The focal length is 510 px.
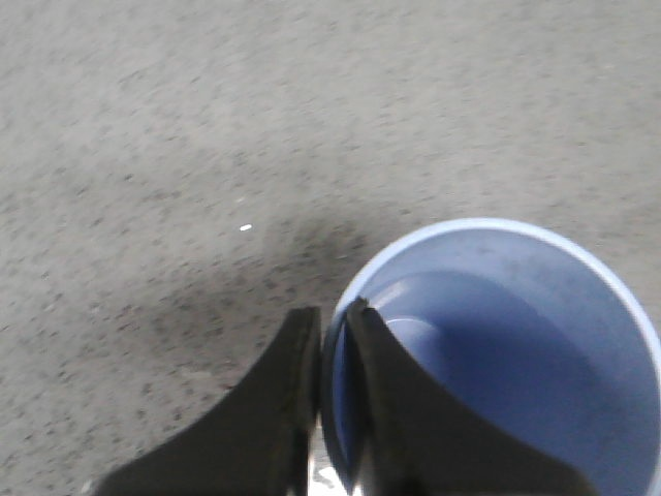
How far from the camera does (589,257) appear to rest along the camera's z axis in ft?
0.438

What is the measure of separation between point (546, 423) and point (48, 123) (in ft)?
0.817

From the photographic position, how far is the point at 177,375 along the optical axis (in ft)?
0.756

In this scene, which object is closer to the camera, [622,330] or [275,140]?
[622,330]

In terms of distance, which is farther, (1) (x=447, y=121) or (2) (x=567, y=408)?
(1) (x=447, y=121)

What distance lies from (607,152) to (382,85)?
5.55 inches

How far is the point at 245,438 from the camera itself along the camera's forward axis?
67 millimetres

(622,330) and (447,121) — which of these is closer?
(622,330)

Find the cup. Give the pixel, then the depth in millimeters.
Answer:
[516,352], 161 millimeters

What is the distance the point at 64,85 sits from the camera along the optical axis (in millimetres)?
256

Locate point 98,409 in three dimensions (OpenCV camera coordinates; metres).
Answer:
(-0.101, 0.080, 0.221)

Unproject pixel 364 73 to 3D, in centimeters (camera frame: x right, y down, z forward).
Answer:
(1.9, -8.6, 28.8)

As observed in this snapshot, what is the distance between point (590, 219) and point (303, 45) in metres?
0.190

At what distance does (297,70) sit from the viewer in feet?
0.922

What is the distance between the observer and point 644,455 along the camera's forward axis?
120 mm

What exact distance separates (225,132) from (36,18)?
112 millimetres

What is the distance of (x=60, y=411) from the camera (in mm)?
218

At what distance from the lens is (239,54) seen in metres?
0.277
